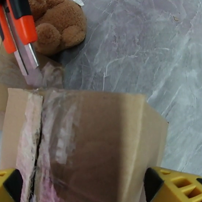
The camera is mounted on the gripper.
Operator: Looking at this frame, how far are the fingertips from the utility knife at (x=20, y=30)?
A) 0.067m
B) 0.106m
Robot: B
